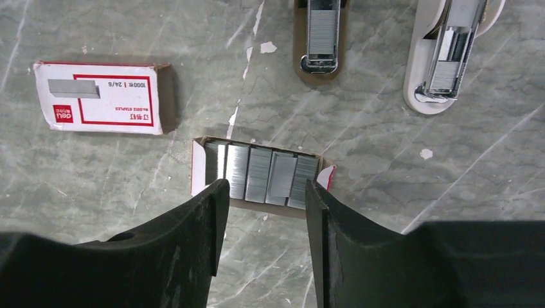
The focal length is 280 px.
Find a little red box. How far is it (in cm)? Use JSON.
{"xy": [99, 96], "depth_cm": 15.1}
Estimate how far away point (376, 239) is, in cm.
6.9
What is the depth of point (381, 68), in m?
0.154
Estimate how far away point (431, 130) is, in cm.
16.3
